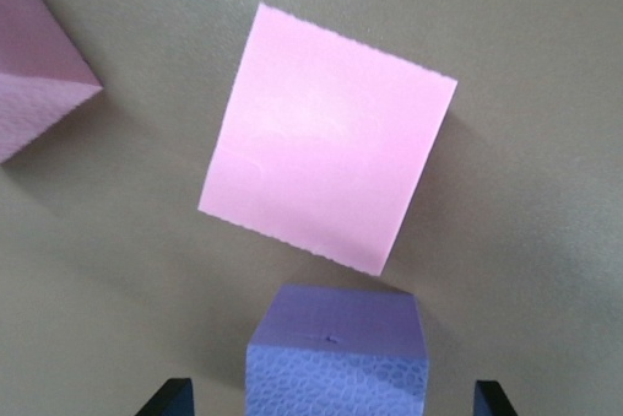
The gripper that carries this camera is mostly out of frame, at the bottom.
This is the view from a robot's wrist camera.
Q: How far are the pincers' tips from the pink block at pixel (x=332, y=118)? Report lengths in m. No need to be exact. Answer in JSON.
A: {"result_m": 0.10}
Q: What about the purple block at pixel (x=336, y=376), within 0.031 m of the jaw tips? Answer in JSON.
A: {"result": true}
